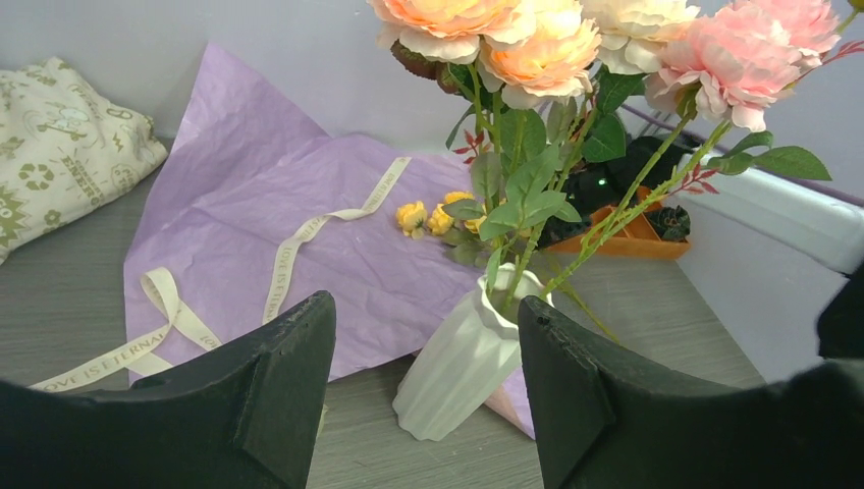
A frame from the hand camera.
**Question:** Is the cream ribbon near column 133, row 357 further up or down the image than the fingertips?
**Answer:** down

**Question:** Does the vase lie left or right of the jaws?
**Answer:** right

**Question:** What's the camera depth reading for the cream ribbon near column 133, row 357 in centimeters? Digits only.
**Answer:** 45.0

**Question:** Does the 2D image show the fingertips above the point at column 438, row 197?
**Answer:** no

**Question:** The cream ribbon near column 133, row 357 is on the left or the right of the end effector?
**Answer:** left

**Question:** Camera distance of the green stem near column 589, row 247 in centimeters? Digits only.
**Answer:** 34.7

